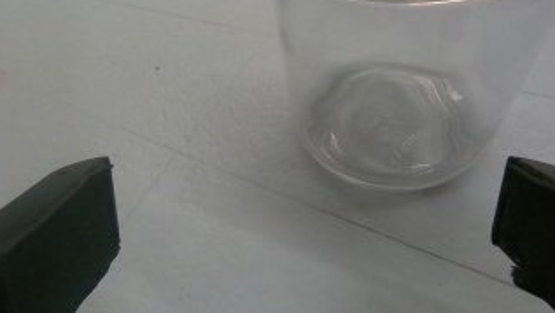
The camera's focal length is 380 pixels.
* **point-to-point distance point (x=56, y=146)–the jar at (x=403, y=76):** 19 cm
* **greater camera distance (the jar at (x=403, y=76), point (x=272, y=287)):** The jar at (x=403, y=76)
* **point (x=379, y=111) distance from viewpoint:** 18 cm
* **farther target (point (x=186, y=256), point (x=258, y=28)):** Point (x=258, y=28)
